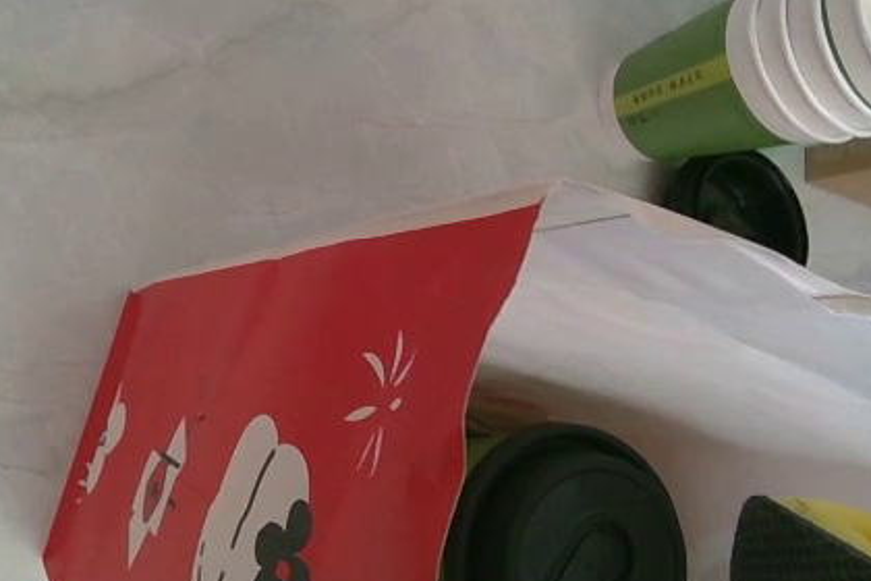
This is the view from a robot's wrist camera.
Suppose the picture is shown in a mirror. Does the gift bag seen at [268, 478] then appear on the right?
Yes
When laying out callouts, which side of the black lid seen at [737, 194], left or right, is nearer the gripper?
Left
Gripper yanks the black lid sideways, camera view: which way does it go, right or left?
Left
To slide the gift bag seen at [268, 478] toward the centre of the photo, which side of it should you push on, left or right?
Left
